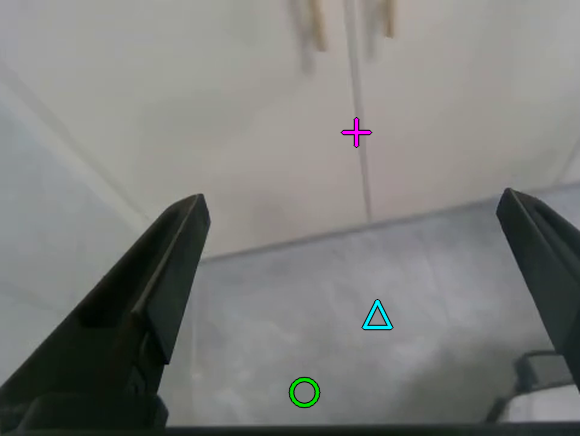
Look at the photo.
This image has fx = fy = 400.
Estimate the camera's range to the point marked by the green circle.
About 30.0 inches.
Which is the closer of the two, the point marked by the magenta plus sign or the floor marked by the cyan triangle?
The point marked by the magenta plus sign.
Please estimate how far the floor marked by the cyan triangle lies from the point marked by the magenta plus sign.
About 16.2 inches.
